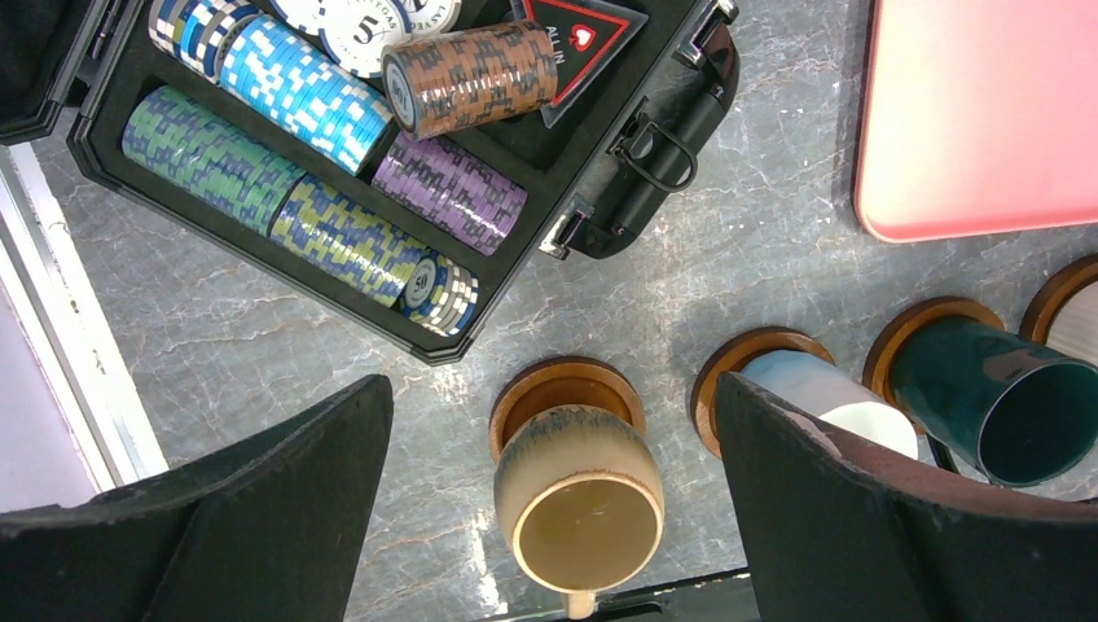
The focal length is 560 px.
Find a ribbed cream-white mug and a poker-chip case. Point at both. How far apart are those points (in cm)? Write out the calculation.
Ribbed cream-white mug: pixel (578, 473), depth: about 29.7 cm
Poker-chip case: pixel (104, 65), depth: about 24.3 cm
Offset across the image: about 28.5 cm
Depth offset = 29.7 - 24.3 = 5.4 cm
Distance = sqrt(offset across the image^2 + depth offset^2) = sqrt(28.5^2 + 5.4^2) = 29.0 cm
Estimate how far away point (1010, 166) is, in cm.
37.5
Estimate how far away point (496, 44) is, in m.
0.238
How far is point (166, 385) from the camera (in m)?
0.348
